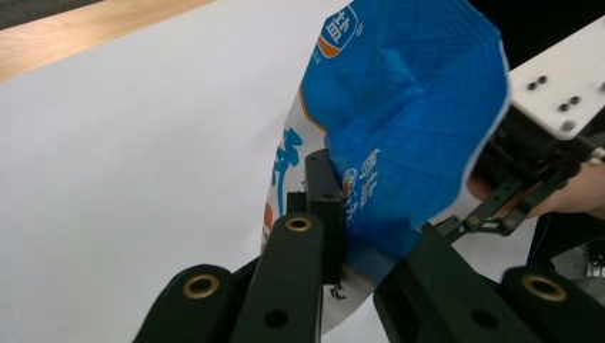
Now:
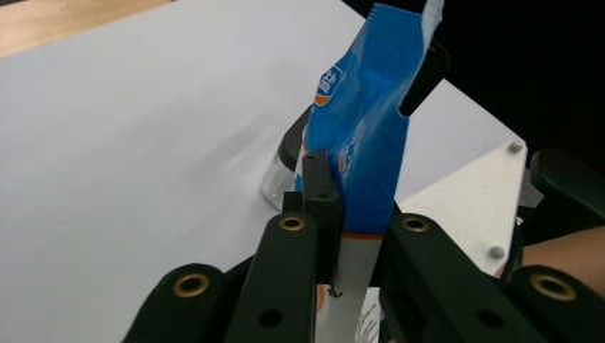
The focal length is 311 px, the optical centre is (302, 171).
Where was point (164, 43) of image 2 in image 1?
[218, 34]
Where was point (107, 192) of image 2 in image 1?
[179, 159]
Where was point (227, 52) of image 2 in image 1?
[273, 41]
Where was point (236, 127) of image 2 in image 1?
[284, 107]
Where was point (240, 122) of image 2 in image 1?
[287, 102]
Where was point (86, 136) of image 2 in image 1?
[159, 112]
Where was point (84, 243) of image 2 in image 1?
[164, 200]
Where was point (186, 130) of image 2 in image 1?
[241, 109]
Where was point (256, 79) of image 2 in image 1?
[299, 65]
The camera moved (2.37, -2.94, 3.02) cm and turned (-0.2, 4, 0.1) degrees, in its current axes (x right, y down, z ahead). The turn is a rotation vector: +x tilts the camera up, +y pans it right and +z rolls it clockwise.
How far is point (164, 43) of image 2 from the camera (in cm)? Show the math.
In image 1: (218, 34)
Lens distortion: small
Without the rotation = (218, 34) rotated by (0.2, -4, -0.1) degrees = (194, 30)
Parallax in x = 194 - 164 = 30 px
Pixels from centre = 194 - 302 = -108 px
Depth = (focal length * move right - pixels from centre * move ahead) / parallax = (311 * 2.37 - (-108) * 3.02) / 30 = (737.07 - (-326.16)) / 30 = 1063.23 / 30 = 35.4 cm
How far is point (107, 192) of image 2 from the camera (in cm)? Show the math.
In image 1: (179, 159)
Lens distortion: small
Without the rotation = (179, 159) rotated by (0.2, -4, -0.1) degrees = (153, 158)
Parallax in x = 153 - 107 = 46 px
Pixels from centre = 153 - 302 = -149 px
Depth = (focal length * move right - pixels from centre * move ahead) / parallax = (311 * 2.37 - (-149) * 3.02) / 46 = (737.07 - (-449.98)) / 46 = 1187.05 / 46 = 25.8 cm
